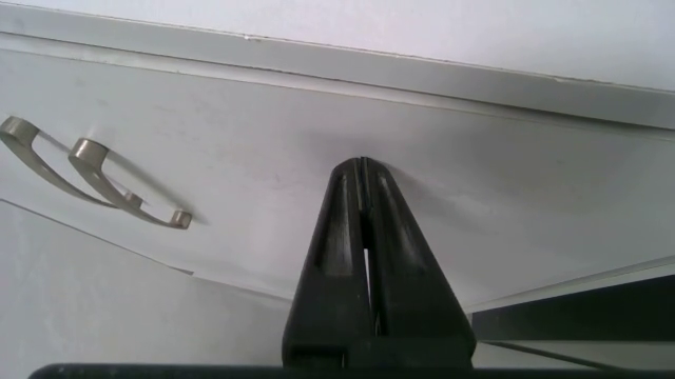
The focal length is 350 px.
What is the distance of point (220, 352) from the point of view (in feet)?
2.95

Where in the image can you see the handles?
(100, 179)

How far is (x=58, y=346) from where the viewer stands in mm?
847
